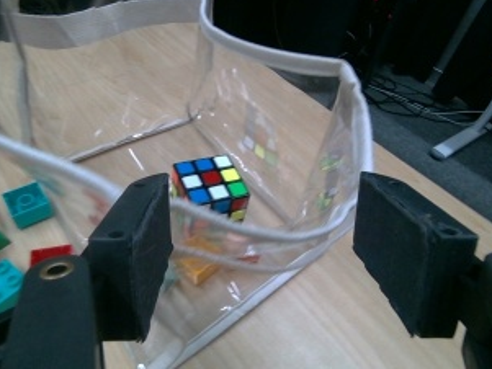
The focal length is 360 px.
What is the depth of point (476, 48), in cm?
171.7
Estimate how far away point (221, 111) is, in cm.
49.4
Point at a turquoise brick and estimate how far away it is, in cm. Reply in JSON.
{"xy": [28, 203], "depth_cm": 32.1}
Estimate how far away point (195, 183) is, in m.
0.317
